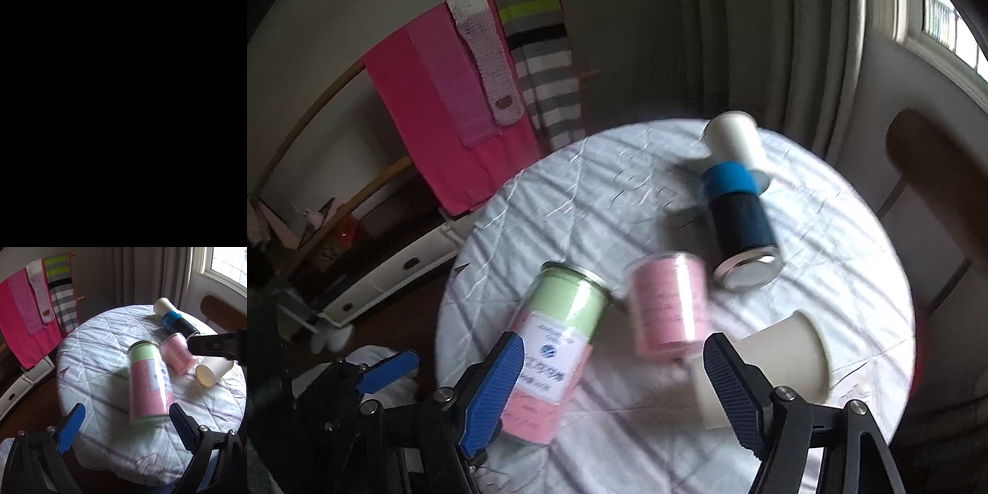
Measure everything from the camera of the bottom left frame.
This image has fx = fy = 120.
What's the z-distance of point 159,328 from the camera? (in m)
0.331 m.
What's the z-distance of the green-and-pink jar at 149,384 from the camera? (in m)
0.149 m.
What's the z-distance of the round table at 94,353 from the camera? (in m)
0.270 m.
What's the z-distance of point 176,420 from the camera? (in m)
0.091 m.
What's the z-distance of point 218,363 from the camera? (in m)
0.172 m.
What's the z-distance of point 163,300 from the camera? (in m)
0.329 m.
